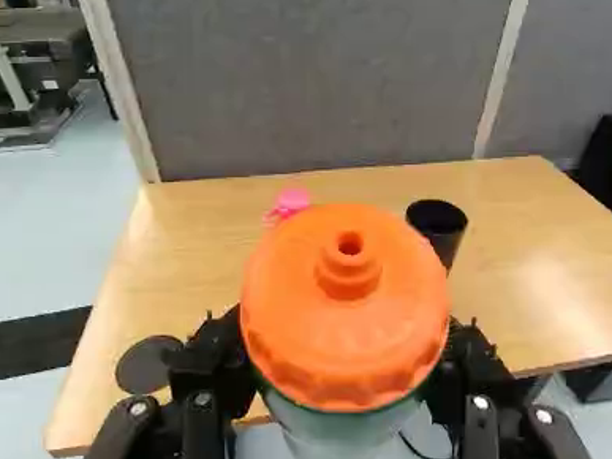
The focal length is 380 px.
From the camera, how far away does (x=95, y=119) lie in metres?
3.075

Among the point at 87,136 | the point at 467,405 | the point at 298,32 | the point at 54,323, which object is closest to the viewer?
the point at 467,405

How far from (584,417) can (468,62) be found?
43.77 inches

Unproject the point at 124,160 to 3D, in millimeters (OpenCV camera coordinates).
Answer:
(-1157, -439, 2528)

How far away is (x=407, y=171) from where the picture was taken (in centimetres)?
96.5

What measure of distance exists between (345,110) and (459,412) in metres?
0.867

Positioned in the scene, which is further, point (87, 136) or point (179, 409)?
point (87, 136)

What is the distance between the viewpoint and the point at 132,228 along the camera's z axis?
0.797 m

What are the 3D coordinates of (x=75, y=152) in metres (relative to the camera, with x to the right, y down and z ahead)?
(-1.518, -0.506, 2.632)

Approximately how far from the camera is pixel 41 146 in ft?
8.881

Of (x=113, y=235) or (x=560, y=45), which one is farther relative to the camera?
(x=113, y=235)

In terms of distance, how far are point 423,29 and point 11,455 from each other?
1.584 metres

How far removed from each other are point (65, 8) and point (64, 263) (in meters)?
2.509

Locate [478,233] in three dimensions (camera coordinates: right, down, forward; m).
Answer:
(0.362, 0.008, 0.759)

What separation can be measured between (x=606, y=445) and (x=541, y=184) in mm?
814

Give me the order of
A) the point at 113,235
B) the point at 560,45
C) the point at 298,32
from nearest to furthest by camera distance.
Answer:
the point at 298,32 → the point at 560,45 → the point at 113,235

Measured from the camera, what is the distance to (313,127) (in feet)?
3.053

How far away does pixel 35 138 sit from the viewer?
2.761 m

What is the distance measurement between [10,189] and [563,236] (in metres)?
2.717

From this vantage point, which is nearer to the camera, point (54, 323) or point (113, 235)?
point (54, 323)

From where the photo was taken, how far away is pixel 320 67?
84.6cm

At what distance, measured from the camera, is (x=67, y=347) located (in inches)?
55.30

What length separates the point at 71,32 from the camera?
248.0 cm
